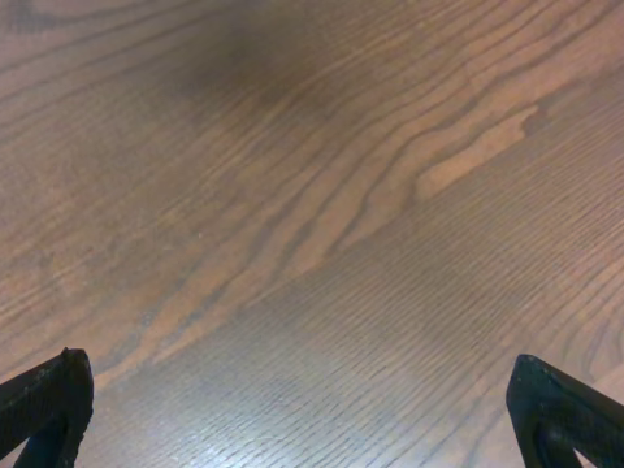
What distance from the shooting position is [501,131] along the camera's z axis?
328 mm

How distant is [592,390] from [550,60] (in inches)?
13.39

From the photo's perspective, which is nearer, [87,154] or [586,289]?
[87,154]

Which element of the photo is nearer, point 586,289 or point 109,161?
point 109,161

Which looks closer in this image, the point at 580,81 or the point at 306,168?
the point at 306,168

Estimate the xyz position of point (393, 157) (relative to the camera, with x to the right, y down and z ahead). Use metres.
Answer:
(0.061, -0.057, 0.318)

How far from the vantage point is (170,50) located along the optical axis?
309 mm

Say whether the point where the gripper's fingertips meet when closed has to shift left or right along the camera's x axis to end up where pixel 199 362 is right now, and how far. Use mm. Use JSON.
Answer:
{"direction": "left", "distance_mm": 75}

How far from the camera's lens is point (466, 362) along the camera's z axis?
0.31 m

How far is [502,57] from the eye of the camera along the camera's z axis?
334 millimetres

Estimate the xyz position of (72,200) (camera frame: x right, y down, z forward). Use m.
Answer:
(-0.170, -0.023, 0.292)

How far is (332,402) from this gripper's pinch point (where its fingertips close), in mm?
218

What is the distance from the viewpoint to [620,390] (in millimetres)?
317

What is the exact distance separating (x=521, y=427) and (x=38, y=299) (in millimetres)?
303

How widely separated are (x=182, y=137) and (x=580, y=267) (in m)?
0.31

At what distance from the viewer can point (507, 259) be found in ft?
1.04

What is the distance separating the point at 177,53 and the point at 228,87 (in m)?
0.05

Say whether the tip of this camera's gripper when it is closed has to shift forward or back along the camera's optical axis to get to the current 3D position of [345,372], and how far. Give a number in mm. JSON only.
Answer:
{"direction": "forward", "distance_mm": 204}

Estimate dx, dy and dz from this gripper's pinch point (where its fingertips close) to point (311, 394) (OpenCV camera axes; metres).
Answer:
(0.002, 0.078, 0.200)

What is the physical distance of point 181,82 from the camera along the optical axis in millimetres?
308

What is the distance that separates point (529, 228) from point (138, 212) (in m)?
0.29

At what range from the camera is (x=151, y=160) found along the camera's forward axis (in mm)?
300

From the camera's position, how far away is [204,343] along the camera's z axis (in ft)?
0.96

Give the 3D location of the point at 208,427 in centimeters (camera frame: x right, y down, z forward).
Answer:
(-7.1, 13.2, 28.6)

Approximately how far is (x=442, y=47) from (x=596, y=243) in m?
0.19
